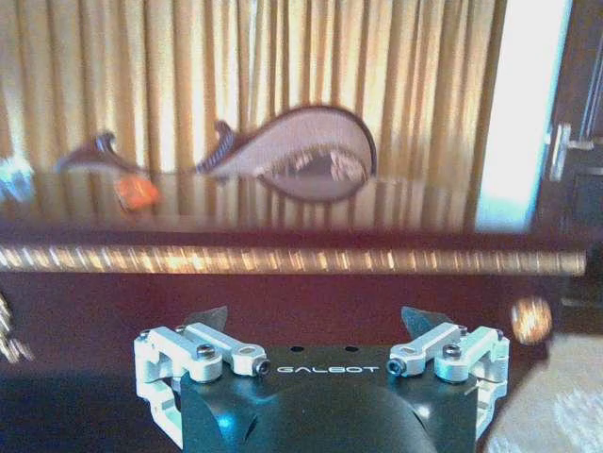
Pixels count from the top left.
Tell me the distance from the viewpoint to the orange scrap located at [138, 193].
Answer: The camera is 0.41 meters from the orange scrap located at [138, 193].
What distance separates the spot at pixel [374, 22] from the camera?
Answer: Maybe 2.31 meters.
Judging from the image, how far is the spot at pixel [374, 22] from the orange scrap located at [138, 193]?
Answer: Around 2.38 meters, point to point.
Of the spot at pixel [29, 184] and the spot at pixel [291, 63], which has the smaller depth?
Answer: It's the spot at pixel [29, 184].
